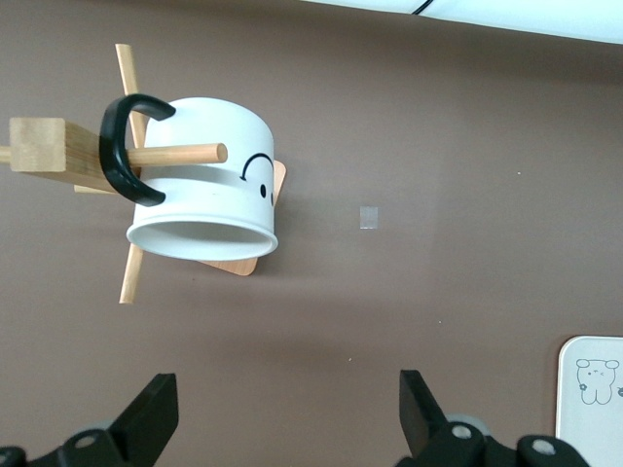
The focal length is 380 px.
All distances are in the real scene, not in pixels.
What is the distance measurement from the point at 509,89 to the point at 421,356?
388 millimetres

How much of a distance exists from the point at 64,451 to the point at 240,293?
0.416 metres

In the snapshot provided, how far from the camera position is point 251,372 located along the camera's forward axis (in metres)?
0.514

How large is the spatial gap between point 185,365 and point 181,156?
40.7 cm

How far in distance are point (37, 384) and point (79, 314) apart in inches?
4.37

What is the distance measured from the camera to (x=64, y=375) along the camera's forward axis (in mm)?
510

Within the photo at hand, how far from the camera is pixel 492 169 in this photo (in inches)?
20.39

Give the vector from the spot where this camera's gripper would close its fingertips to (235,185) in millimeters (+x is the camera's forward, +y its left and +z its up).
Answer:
(61, 37, 94)

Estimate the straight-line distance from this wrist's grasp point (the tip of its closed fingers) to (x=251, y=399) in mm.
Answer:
391

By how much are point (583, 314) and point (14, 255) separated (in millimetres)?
788

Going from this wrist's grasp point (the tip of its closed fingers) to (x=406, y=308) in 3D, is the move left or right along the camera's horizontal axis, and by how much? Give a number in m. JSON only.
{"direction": "right", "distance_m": 0.136}

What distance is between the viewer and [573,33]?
52.8 cm

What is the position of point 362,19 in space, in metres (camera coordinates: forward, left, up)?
(0.514, -0.066, 0.299)

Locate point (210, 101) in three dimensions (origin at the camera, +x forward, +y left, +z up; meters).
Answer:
(0.237, 0.065, 0.086)

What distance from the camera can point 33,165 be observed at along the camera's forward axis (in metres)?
0.177

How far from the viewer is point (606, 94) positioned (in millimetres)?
519

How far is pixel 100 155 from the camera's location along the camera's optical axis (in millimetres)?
197

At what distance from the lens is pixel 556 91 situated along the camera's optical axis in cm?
51.8

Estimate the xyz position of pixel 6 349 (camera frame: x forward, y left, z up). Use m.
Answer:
(0.509, 0.419, -0.152)

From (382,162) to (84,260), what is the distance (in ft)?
1.403

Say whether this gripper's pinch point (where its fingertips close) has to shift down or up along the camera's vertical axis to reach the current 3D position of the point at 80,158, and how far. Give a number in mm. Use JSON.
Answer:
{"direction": "up", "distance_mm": 102}

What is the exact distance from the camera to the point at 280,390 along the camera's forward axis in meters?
0.514
